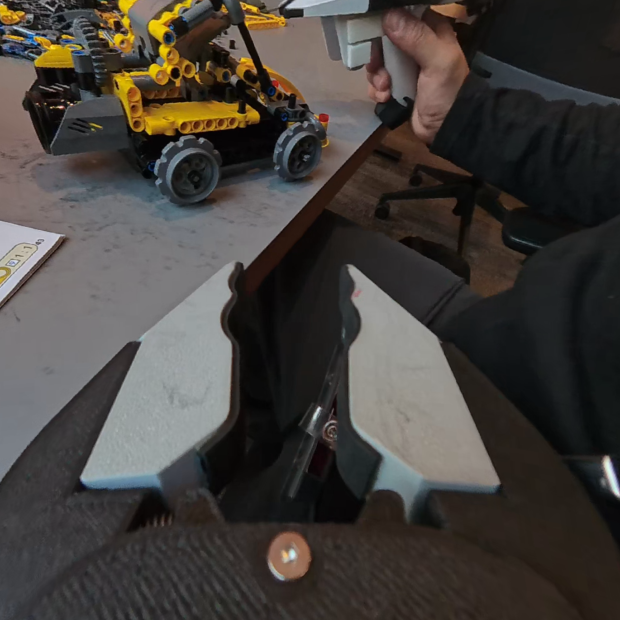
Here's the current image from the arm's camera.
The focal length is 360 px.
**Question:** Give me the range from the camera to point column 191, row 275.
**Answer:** Looks like 180 millimeters.

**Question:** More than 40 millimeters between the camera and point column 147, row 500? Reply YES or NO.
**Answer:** YES

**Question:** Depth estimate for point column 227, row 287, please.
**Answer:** 114 millimeters.

